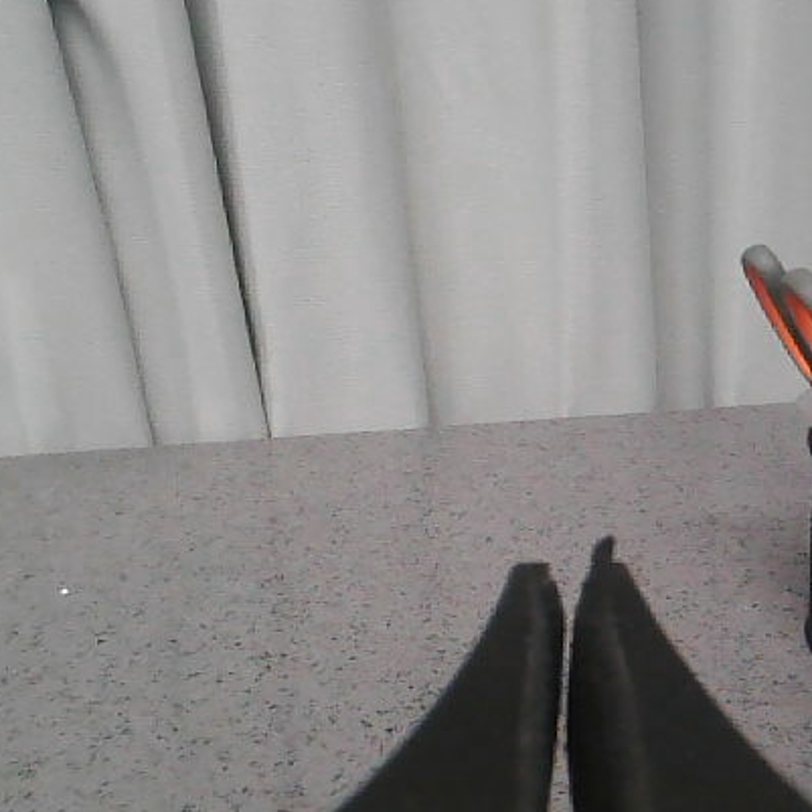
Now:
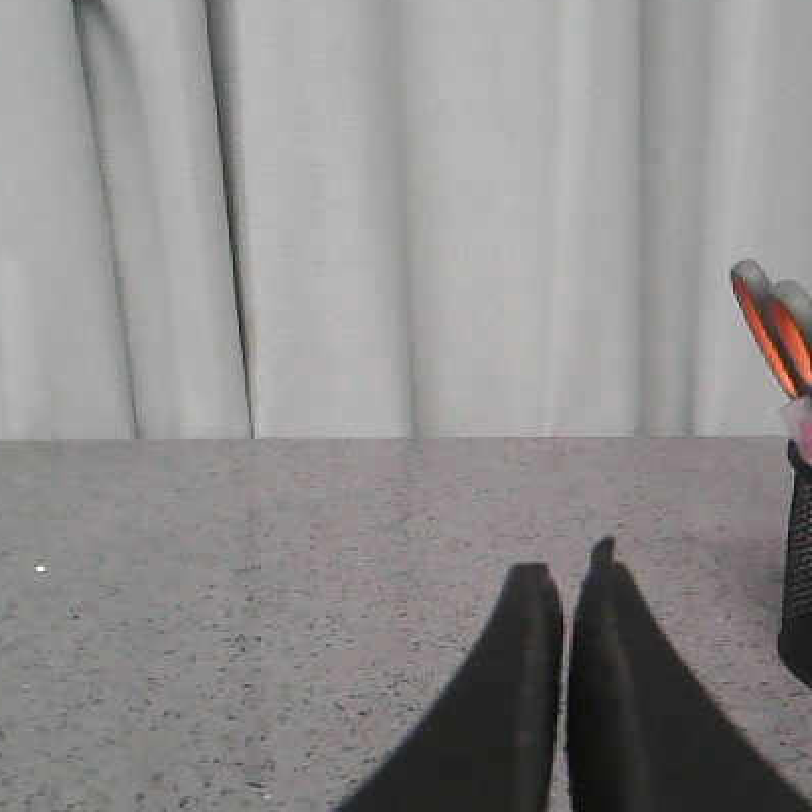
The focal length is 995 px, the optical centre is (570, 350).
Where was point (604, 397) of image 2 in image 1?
[620, 375]
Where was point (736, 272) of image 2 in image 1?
[747, 258]
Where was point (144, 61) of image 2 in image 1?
[128, 65]
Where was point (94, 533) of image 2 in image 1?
[115, 549]
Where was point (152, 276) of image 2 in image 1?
[156, 281]
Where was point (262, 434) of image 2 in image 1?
[278, 433]
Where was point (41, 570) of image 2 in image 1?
[65, 593]
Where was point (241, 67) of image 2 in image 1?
[227, 64]
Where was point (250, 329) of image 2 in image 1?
[257, 328]
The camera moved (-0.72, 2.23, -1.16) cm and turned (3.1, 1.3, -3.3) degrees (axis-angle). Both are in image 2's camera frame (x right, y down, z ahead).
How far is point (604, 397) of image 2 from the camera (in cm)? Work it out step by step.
In image 1: (620, 375)
Lens distortion: small
Corrected for the turn = (620, 375) rotated by (-3.1, -1.3, 3.3) degrees = (594, 431)
Disparity in y = 431 - 397 = 34 px
Pixels from centre = 431 - 350 = 81 px
Depth = (focal length × move down - pixels from centre × move ahead) / disparity = (995 × 2.23 - 81 × (-1.16)) / 34 = (2218.85 - (-93.96)) / 34 = 2312.81 / 34 = 68.0 cm
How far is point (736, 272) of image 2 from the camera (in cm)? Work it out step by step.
In image 1: (747, 258)
Lens distortion: small
Corrected for the turn = (747, 258) rotated by (-3.1, -1.3, 3.3) degrees = (727, 322)
Disparity in y = 322 - 272 = 50 px
Pixels from centre = 322 - 350 = -28 px
Depth = (focal length × move down - pixels from centre × move ahead) / disparity = (995 × 2.23 - (-28) × (-1.16)) / 50 = (2218.85 - 32.48) / 50 = 2186.37 / 50 = 43.7 cm
